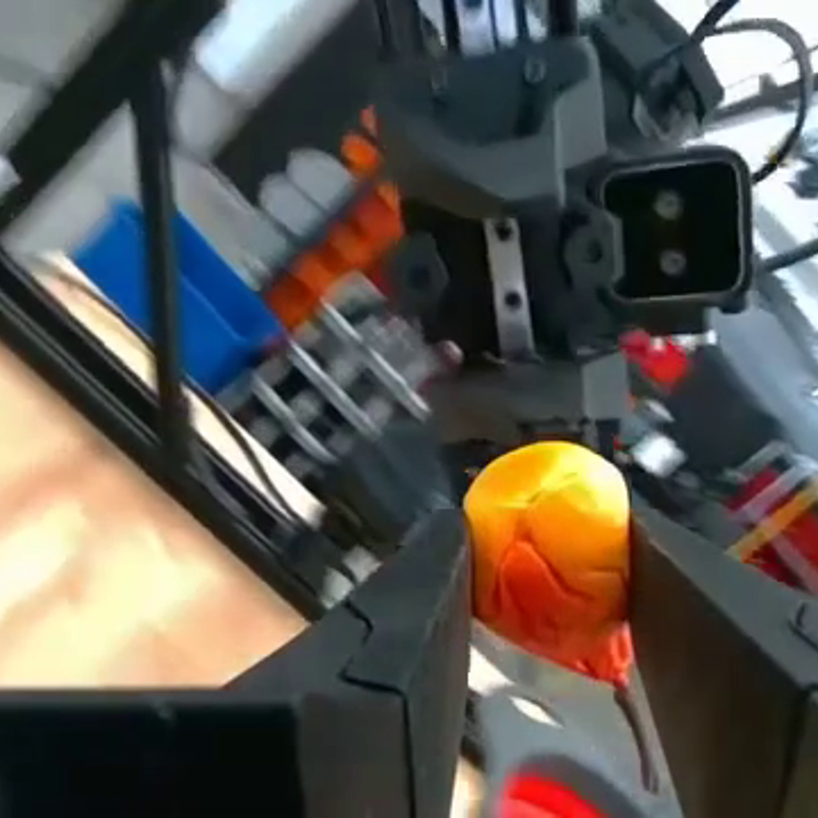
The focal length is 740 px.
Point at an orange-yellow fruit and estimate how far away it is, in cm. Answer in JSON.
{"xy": [546, 503], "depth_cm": 9.9}
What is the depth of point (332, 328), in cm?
237.3
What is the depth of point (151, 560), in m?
0.525
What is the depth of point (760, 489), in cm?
504.2
